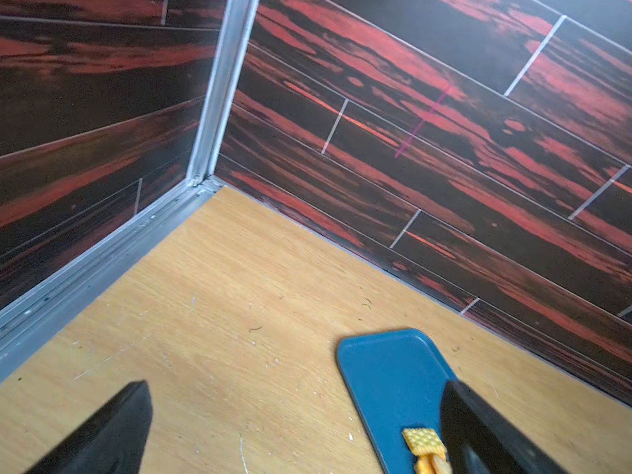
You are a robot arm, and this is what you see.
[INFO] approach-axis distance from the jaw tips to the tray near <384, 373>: 260 mm
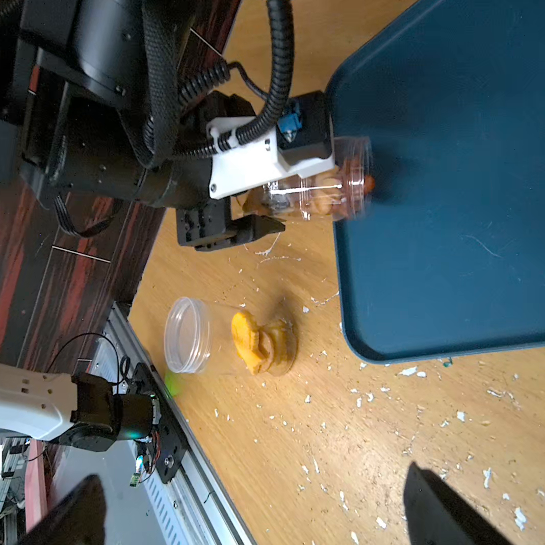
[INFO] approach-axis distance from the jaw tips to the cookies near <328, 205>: 204 mm
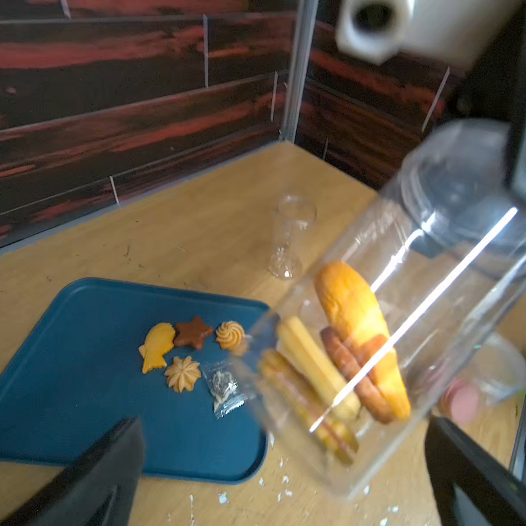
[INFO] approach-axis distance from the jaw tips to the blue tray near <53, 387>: 183 mm
